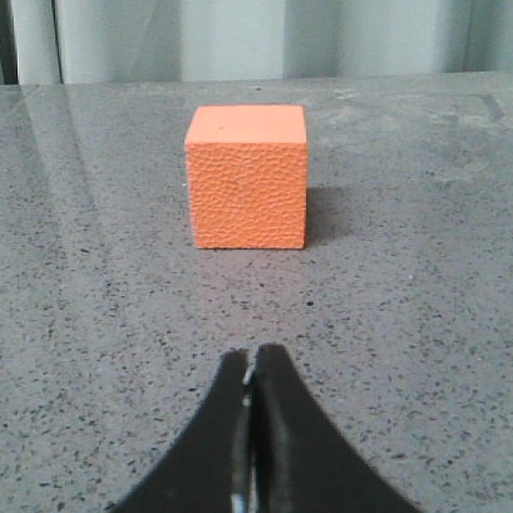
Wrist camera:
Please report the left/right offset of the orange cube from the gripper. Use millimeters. left: 7 mm
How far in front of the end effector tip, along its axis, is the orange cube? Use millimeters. 195 mm
